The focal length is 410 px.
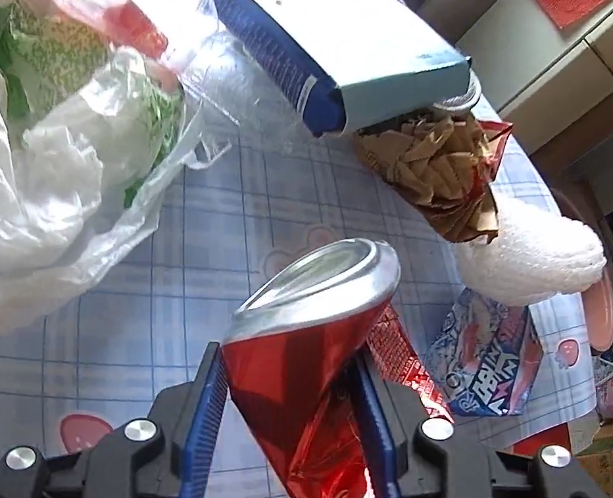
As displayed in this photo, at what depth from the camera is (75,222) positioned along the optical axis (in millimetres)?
114

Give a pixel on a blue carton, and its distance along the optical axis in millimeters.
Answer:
(333, 51), 196 millimeters

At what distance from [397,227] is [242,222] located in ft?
0.38

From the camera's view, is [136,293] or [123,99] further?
[136,293]

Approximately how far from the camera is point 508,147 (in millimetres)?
385

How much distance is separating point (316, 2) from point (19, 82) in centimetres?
17.7

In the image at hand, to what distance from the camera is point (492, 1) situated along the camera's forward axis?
1.52 m

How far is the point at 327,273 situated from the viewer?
11.2cm

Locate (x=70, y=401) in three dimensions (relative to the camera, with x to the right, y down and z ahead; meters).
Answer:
(-0.102, 0.066, 0.145)

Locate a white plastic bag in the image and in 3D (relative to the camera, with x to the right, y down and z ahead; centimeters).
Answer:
(23,162), at (-9.6, -3.0, 11.2)

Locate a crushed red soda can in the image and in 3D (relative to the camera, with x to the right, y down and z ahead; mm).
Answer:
(310, 352), at (1, 25, 98)

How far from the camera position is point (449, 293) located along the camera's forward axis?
0.28 metres

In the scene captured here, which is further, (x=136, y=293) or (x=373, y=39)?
(x=373, y=39)

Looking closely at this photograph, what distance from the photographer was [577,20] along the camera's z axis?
1.08m

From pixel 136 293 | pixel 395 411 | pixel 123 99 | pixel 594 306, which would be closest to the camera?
pixel 395 411

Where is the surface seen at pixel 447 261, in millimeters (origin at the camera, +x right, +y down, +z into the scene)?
(108, 9, 297)

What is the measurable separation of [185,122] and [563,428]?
38.0cm

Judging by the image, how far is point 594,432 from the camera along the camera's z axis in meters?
1.54

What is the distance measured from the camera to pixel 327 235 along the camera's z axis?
9.92 inches

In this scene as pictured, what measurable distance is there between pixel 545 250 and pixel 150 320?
242 millimetres
